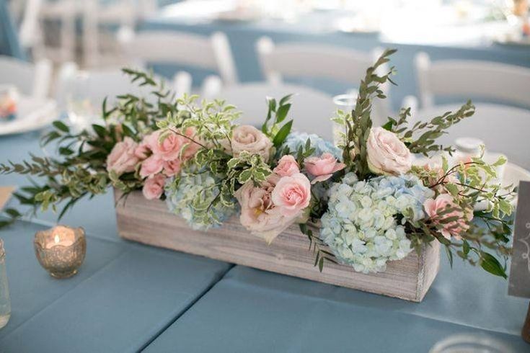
From the viewpoint of this photo, the white chair at x=319, y=64 is 2.56 m away.
In camera coordinates, the glass candle holder at x=60, y=250 has a depth of 1.52 m.
The image puts the eucalyptus sprig at x=364, y=117 at a depth of 1.39 m.
The distance between the lens and the point at x=327, y=39 is 3.17 m.
